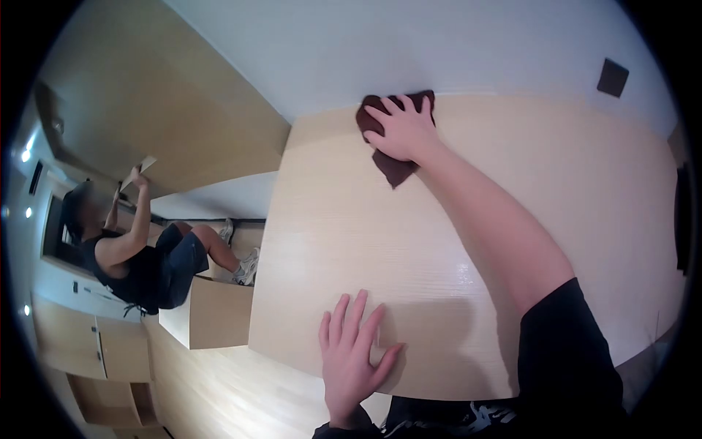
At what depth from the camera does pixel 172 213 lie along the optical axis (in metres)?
1.743

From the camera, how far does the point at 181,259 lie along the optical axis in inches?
31.51

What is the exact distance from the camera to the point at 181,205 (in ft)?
5.235

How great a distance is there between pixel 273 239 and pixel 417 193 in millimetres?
244

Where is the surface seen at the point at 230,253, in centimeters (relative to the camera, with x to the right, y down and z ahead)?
(-69.0, 20.2, 116.1)

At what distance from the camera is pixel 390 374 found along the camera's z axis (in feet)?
0.772

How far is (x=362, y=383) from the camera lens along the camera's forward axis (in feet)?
0.709

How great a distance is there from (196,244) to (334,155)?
883 mm

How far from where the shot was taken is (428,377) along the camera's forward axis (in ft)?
0.716

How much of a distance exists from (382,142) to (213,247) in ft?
3.337

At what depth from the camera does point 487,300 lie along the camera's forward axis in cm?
22.9

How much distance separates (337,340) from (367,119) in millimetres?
346

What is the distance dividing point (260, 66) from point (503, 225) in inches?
18.52

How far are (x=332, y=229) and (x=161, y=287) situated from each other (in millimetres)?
949

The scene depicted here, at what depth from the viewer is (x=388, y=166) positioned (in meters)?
0.333

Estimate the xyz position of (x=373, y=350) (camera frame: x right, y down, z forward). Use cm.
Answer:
(3.2, 17.4, 25.9)

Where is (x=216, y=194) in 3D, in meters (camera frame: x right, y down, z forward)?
(-0.905, -0.158, 1.330)

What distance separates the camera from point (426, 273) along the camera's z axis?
0.898 ft
